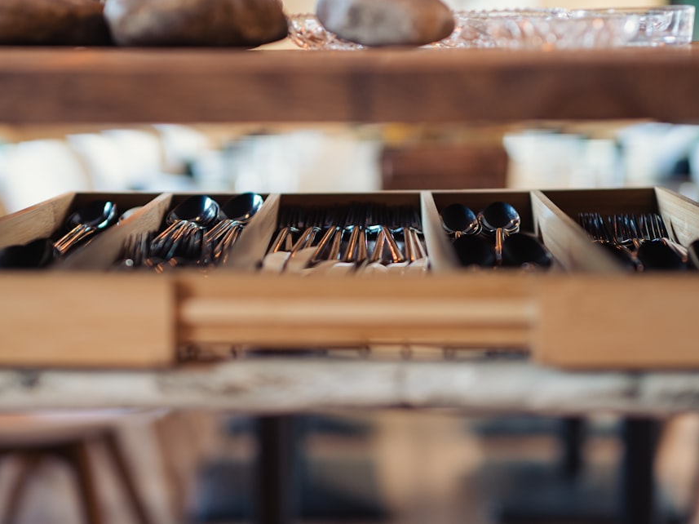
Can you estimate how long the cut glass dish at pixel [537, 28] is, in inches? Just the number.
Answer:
12.1
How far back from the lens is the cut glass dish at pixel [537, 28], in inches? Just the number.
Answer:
34.0
